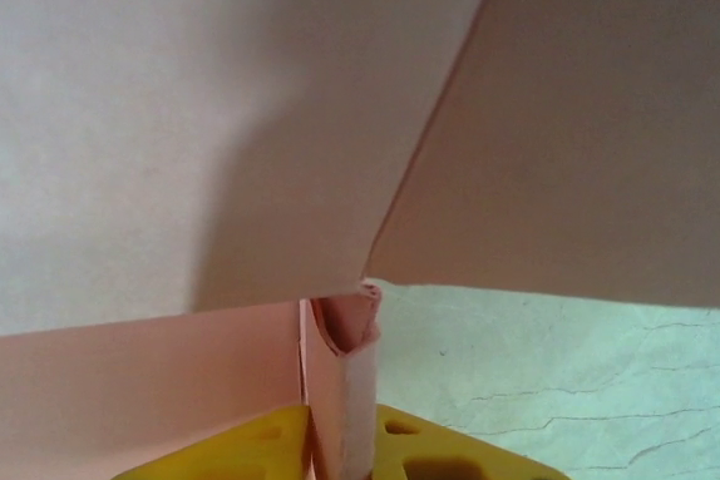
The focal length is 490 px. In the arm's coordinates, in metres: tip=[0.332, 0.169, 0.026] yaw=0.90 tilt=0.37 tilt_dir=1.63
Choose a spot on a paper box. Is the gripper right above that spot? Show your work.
Paper box: pixel (344, 396)
Spot straight below the gripper: (333, 432)
Offset right in the picture ≈ -0.004 m
Offset up in the picture ≈ 0.020 m
Picture right, in the arm's axes = (cos(yaw), sin(yaw)) = (cos(0.90), sin(0.90)) = (0.622, 0.783)
Picture up, in the arm's axes = (-sin(yaw), cos(yaw)) = (-0.783, 0.622)
Move = offset right × picture right + offset up × picture up = -0.004 × (0.622, 0.783) + 0.020 × (-0.783, 0.622) = (-0.018, 0.009) m
Goal = tip + move = (0.332, 0.169) + (-0.018, 0.009) = (0.314, 0.178) m
Length of the move = √((-0.018)² + 0.009²) = 0.02012 m
Lined up (within 0.02 m)? 0.02012 ≥ 0.02, so no
